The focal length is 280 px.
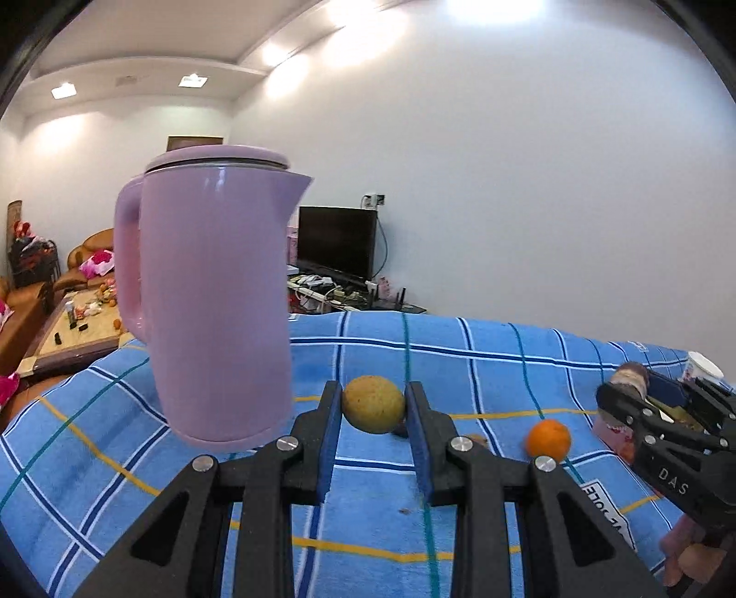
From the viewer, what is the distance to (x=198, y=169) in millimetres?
126

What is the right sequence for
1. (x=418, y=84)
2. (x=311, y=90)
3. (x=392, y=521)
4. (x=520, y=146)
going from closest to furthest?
(x=392, y=521) < (x=520, y=146) < (x=418, y=84) < (x=311, y=90)

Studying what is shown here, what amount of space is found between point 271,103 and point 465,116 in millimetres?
2451

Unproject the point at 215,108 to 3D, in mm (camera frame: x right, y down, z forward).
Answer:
(-2362, -3172, 2946)

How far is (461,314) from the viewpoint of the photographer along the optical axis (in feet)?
4.973

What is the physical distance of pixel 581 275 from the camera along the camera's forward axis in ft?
3.390

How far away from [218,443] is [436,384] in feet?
0.729

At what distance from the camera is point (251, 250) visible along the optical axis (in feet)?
0.548

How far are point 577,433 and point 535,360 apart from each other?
116mm

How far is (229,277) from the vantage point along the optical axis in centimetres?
16.2

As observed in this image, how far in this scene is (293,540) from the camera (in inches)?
5.03

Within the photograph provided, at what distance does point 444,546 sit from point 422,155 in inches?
68.73

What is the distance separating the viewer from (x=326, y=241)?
6.375ft

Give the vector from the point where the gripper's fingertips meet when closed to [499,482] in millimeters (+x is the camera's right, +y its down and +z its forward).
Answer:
(33, 8, -72)

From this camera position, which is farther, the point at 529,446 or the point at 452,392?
the point at 452,392

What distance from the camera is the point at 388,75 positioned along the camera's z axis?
144.1 centimetres

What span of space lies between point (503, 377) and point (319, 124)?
8.078 feet

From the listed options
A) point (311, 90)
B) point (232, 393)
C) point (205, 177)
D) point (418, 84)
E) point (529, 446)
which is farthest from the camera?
point (311, 90)

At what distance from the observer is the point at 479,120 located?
1177 millimetres

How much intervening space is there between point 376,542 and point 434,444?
117 millimetres

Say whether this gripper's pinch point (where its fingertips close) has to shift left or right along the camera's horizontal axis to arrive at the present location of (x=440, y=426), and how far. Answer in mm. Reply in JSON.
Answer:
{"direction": "right", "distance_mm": 24}

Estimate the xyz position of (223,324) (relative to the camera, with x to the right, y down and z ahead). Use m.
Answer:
(-0.097, 0.005, 0.169)

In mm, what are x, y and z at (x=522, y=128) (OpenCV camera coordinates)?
(768, -952, 1037)

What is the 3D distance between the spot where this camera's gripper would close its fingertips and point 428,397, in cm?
17.2

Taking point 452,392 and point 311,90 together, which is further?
point 311,90

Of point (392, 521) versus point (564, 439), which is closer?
point (392, 521)

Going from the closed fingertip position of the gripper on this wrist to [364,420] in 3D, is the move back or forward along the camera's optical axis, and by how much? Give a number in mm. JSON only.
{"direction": "back", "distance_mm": 23}
